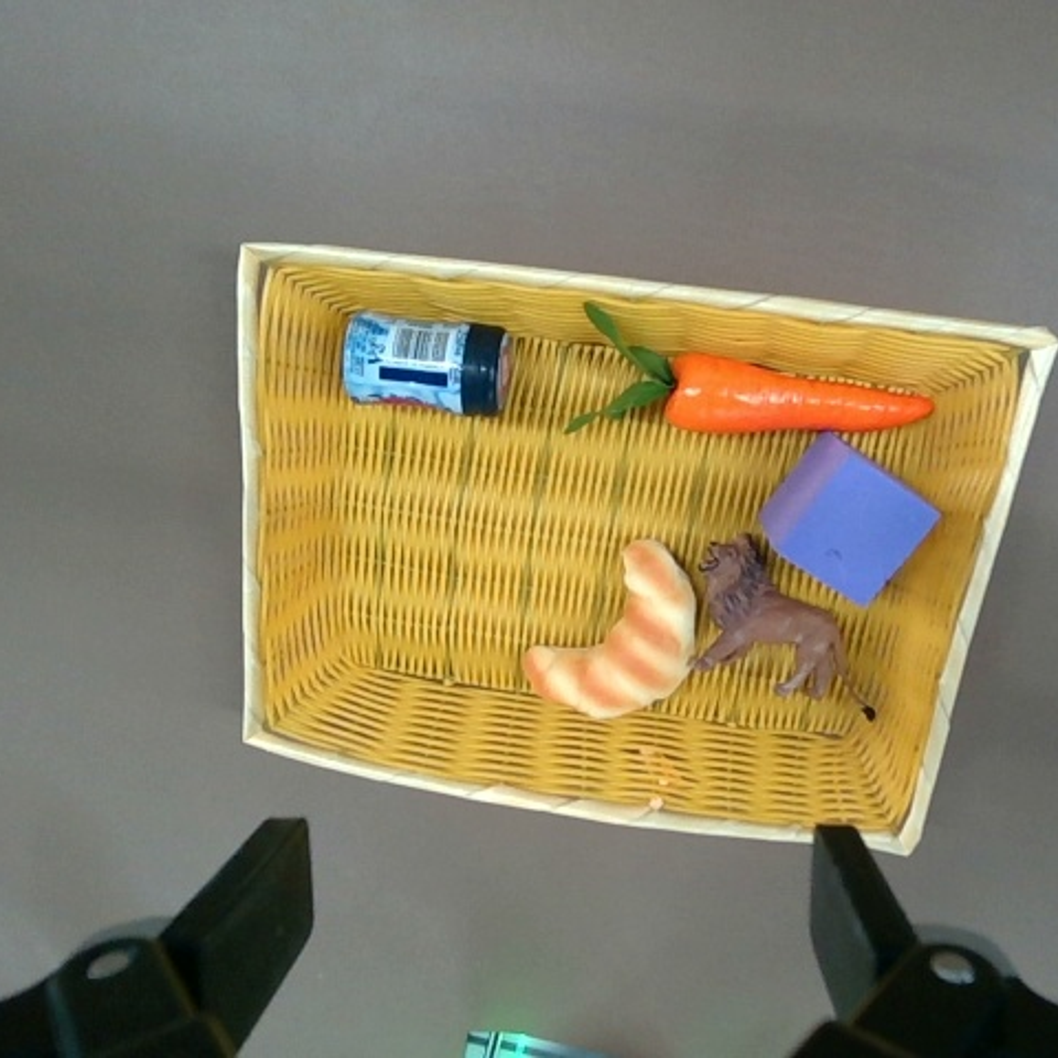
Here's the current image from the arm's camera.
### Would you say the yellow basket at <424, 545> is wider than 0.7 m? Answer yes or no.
no

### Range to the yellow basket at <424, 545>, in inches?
20.0

